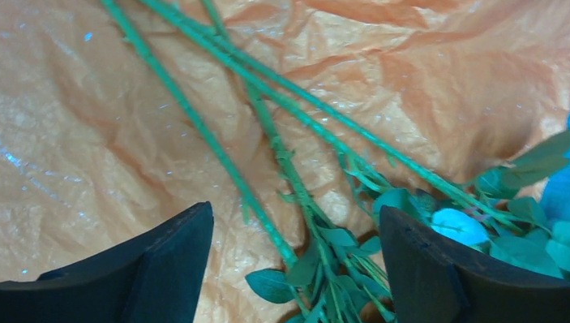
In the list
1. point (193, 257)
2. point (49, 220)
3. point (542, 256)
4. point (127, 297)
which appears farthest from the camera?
point (542, 256)

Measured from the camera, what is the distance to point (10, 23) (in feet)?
0.459

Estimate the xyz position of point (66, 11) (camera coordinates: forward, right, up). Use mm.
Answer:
(146, -88, 60)

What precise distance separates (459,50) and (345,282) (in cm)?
16.2

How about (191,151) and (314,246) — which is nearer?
(191,151)

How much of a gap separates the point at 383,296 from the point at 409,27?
0.547ft

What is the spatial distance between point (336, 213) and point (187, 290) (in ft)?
0.369

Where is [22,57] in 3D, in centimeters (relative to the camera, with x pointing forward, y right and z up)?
(14.2, -10.3, 4.1)

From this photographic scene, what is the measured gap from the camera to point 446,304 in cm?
8.0

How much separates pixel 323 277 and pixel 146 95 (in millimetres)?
133

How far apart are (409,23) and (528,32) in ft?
0.328

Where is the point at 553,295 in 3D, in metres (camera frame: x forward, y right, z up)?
(0.046, 0.037, -0.018)

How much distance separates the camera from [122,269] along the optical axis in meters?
0.081

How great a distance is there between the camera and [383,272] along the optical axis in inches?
9.00

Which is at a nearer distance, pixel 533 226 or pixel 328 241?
pixel 328 241

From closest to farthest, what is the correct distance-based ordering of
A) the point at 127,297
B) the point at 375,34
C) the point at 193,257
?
the point at 127,297, the point at 193,257, the point at 375,34

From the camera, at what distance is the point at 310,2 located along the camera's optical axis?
18.2 cm

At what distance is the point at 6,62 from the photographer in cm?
14.1

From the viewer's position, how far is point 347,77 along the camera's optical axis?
0.647 feet

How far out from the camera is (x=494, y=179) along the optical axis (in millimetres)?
236

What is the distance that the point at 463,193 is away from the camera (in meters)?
0.220

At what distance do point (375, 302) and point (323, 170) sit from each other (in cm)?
9.3
